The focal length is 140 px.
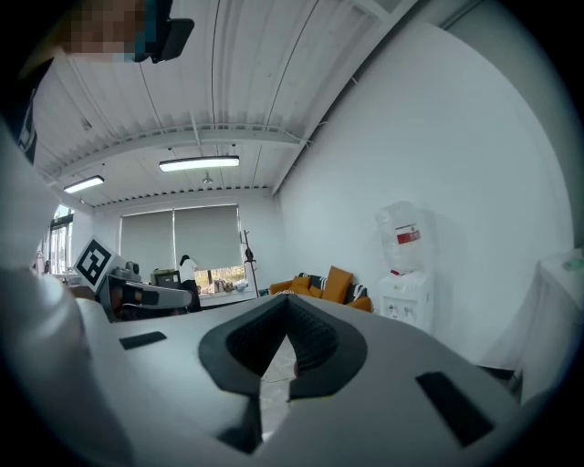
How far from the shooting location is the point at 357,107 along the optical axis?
108.5cm

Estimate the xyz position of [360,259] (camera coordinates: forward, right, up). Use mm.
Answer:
(1339, 730, -319)

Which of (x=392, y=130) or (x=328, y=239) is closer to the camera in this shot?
(x=392, y=130)

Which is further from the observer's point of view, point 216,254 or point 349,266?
point 216,254

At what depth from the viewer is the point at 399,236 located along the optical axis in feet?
2.382

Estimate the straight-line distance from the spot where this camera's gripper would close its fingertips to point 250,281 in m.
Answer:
3.393

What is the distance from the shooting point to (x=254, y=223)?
11.123 ft

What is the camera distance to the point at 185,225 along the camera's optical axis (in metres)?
2.891

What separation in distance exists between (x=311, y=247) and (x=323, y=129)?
5.919 ft

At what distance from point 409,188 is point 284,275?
10.010ft

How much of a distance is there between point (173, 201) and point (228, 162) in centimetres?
226.2

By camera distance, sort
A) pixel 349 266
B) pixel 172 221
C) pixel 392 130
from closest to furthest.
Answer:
pixel 392 130 → pixel 349 266 → pixel 172 221

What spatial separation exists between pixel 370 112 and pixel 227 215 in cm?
340.4

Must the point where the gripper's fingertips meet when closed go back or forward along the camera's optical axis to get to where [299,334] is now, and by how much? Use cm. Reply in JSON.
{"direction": "back", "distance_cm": 2.3}

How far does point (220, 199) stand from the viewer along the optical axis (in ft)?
10.604

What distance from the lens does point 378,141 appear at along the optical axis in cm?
99.3

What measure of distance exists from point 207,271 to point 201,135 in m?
2.829

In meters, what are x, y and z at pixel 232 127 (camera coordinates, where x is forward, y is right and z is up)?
(1.605, -0.834, 1.444)

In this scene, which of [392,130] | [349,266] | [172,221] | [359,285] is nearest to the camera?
[392,130]

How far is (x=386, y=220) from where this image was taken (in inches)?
32.12

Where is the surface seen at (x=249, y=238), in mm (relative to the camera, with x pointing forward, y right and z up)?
(3269, -1013, -230)

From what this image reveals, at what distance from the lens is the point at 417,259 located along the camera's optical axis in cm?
66.8

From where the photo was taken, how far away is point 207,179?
2.100 metres

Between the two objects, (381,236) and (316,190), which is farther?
(316,190)

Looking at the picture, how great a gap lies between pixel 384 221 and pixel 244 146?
2.265 meters

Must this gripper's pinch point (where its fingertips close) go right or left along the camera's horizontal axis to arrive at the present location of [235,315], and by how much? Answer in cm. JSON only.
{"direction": "left", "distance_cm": 2.8}

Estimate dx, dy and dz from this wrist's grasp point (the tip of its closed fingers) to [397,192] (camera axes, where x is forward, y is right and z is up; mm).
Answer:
(822, 858, 344)
